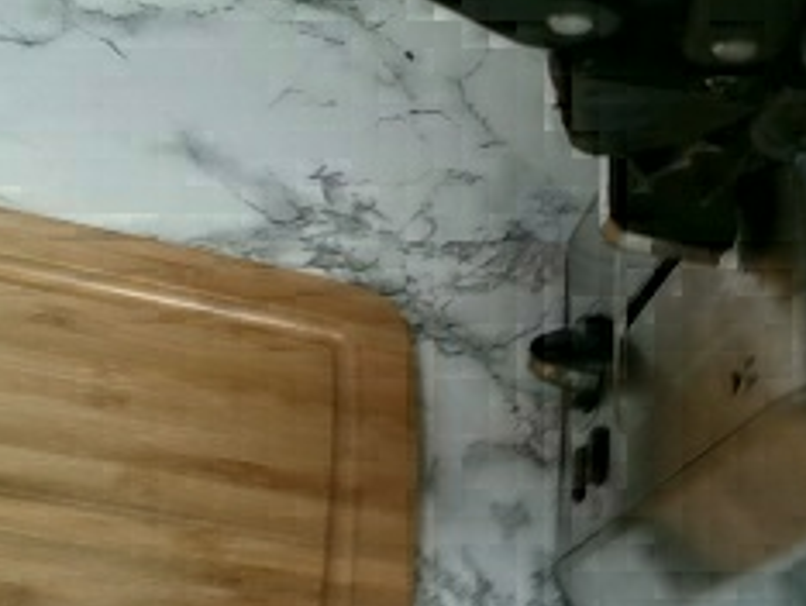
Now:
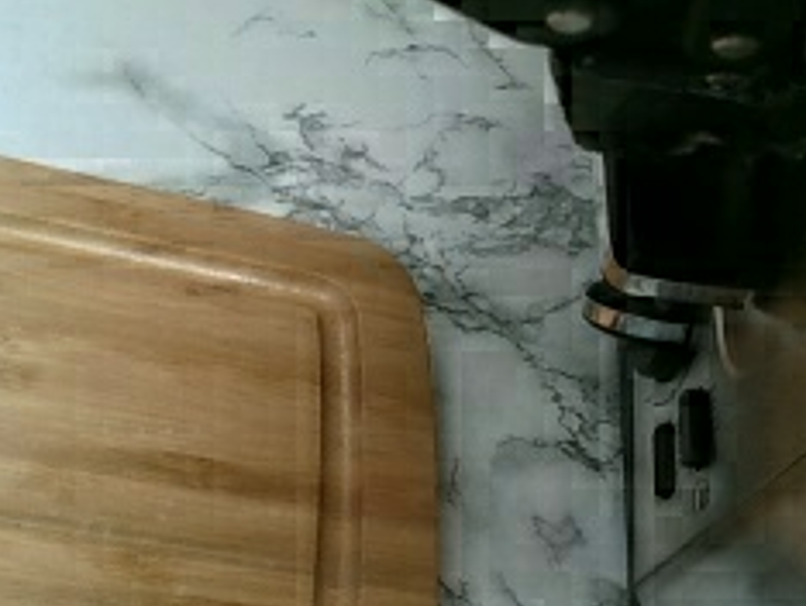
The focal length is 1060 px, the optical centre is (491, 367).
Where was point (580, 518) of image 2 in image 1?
[528, 504]
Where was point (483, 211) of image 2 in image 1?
[466, 254]
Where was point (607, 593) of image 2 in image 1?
[544, 562]
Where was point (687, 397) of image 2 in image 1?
[594, 432]
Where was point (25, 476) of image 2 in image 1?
[121, 475]
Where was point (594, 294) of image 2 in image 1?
[538, 347]
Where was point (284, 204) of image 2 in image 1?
[308, 252]
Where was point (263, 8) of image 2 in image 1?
[293, 81]
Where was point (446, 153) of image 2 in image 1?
[438, 204]
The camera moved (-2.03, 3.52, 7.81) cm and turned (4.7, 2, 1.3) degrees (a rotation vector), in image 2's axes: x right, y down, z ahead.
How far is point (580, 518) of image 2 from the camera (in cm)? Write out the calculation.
Match in image 1: (528, 504)
Lens distortion: small
Corrected for the turn = (528, 504) rotated by (-4.7, -2, -1.3) degrees = (495, 593)
Disparity in x = 495 - 580 = -85 px
Pixels from centre = 495 - 491 = 4 px
Depth = (focal length * move right - pixels from centre * move ahead) / disparity = (1060 * (-2.03) - 4 * 7.81) / (-85) = (-2151.8 - 31.24) / (-85) = -2183.04 / (-85) = 25.7 cm
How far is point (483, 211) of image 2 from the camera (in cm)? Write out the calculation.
Match in image 1: (466, 254)
Lens distortion: small
Corrected for the turn = (466, 254) rotated by (-4.7, -2, -1.3) degrees = (428, 342)
Disparity in y = 342 - 211 = 131 px
Pixels from centre = 342 - 367 = -25 px
Depth = (focal length * move down - pixels from centre * move ahead) / disparity = (1060 * 3.52 - (-25) * 7.81) / 131 = (3731.2 - (-195.25)) / 131 = 3926.45 / 131 = 30.0 cm
